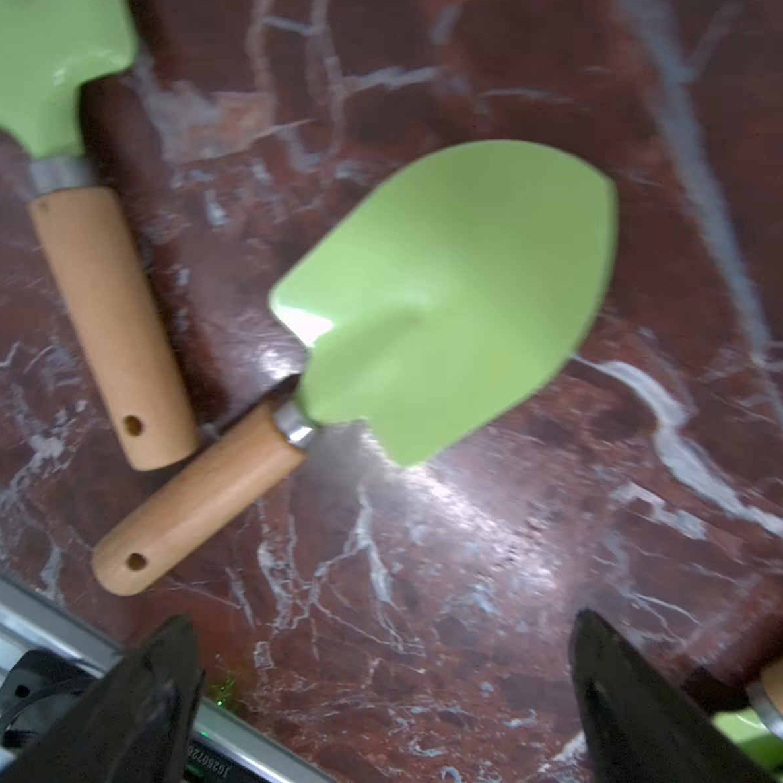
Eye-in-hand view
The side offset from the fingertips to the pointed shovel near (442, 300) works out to 1.9 cm to the right.
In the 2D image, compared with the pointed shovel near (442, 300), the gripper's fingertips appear lower.
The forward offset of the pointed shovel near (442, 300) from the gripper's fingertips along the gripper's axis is 7.2 cm.
